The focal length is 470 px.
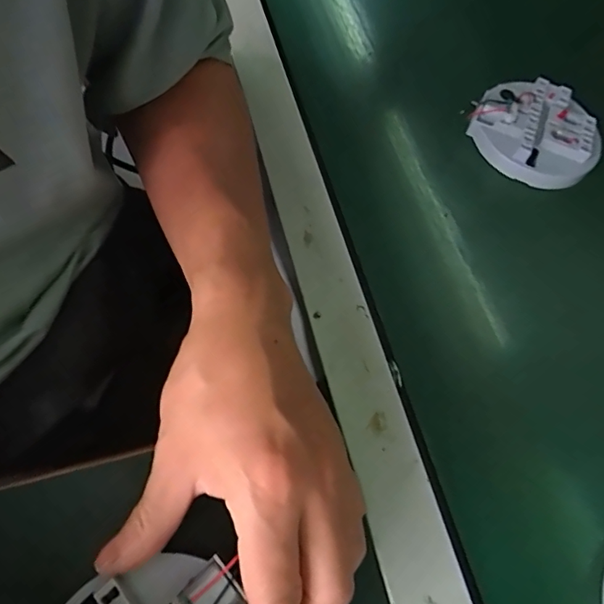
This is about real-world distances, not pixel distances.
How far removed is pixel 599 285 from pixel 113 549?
689mm

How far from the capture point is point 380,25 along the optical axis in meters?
1.063

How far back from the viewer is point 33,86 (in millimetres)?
197

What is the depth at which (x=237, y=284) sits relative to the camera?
0.230 metres

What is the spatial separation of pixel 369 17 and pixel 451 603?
3.980 ft

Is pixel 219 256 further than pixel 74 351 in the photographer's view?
No

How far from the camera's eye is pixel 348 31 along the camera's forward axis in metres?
1.190

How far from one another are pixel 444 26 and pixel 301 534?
0.940 m

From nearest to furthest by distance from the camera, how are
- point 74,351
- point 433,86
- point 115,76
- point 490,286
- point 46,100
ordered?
point 46,100, point 115,76, point 74,351, point 490,286, point 433,86

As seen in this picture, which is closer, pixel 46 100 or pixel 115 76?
pixel 46 100

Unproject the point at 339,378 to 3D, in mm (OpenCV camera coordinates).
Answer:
(22, 45, 278)

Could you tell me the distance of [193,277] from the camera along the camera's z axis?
247 millimetres

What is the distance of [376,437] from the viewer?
26.4cm

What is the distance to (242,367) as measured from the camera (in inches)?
8.32

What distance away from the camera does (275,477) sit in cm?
18.7

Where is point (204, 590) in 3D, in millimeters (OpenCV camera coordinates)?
(-41, 123, 202)

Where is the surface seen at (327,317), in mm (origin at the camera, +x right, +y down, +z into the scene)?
(16, 10, 292)

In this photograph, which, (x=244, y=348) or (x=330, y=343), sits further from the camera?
(x=330, y=343)

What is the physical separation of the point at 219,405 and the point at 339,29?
127.9 centimetres

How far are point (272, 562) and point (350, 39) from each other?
128.0 cm

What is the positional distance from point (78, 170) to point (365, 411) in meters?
0.204

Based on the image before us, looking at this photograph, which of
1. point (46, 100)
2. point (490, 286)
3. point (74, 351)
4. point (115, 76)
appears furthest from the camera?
point (490, 286)

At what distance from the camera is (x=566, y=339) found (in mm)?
779
